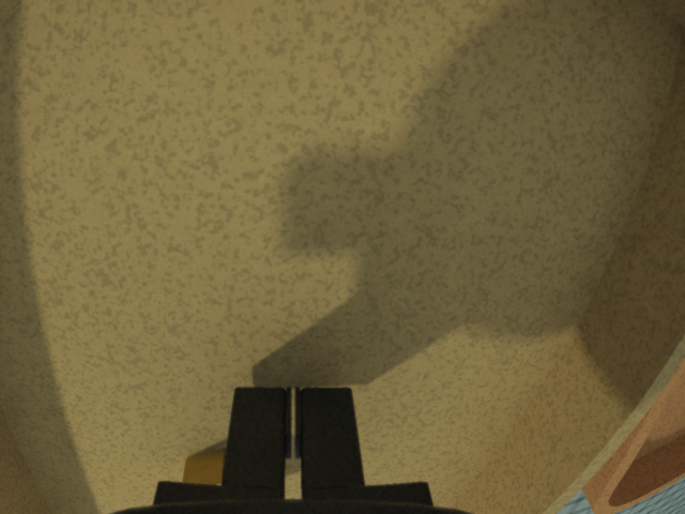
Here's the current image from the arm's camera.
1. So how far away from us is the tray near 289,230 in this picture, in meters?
About 0.089 meters.
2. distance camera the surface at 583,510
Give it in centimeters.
Somewhere near 20.2 centimeters.
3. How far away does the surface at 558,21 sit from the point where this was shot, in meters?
I'd say 0.073 meters.
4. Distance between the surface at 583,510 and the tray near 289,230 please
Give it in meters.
About 0.251 meters.
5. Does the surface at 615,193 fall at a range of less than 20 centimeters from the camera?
Yep
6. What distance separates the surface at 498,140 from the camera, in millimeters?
Maybe 85 millimeters.
